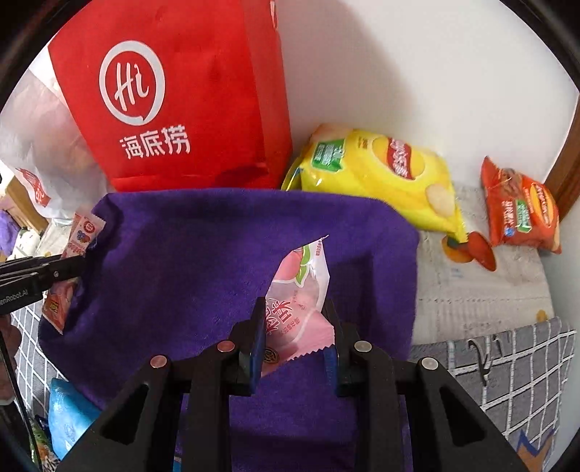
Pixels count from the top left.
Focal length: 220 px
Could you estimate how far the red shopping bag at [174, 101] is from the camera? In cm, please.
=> 12.4cm
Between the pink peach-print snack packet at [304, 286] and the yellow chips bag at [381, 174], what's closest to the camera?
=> the pink peach-print snack packet
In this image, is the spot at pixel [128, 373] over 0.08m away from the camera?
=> yes
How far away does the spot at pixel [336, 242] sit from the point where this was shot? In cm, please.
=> 17.8cm
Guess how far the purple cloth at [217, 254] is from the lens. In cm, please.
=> 18.6cm
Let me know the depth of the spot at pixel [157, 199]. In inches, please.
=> 7.9in
